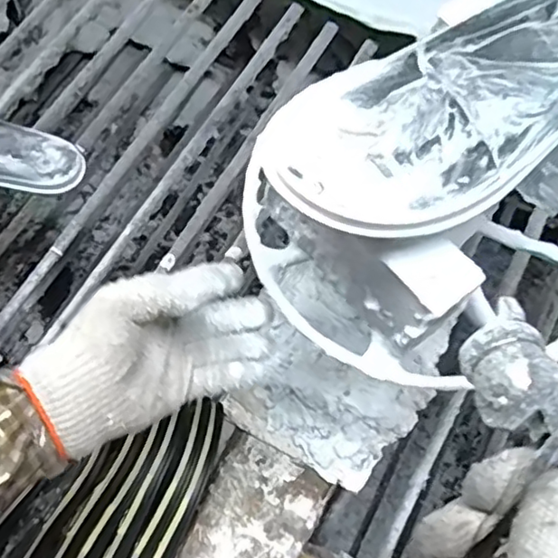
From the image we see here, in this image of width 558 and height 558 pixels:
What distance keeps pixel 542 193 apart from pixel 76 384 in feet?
1.184

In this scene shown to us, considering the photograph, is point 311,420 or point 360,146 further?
point 311,420

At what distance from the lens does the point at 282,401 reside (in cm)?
61.2

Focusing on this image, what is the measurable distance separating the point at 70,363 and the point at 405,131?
0.760 ft

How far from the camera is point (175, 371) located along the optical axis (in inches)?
16.83

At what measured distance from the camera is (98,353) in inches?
14.47

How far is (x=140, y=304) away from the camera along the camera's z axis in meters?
0.383

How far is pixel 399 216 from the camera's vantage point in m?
0.340

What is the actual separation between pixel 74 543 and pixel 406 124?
0.423 m

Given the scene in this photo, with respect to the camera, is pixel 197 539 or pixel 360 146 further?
pixel 197 539

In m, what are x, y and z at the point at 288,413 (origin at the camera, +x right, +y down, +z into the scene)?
(0.009, 0.137, 0.610)

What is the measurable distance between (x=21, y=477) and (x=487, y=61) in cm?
36.1

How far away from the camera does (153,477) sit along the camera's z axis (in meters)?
0.517

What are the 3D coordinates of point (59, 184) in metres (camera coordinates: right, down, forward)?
(-0.286, -0.119, 0.806)

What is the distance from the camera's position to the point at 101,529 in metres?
0.501

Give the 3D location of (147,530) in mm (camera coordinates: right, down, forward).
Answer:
(-114, 217, 502)

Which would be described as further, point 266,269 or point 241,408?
point 241,408

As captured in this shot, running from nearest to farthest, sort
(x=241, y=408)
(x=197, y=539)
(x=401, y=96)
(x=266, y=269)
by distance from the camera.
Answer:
1. (x=401, y=96)
2. (x=266, y=269)
3. (x=197, y=539)
4. (x=241, y=408)

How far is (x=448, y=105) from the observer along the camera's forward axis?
36.0 cm

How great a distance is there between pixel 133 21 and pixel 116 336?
750 mm

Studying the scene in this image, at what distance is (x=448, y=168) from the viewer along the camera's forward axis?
0.356 meters

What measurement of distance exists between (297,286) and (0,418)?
373mm

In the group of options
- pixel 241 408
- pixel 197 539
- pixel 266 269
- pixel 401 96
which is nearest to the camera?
pixel 401 96
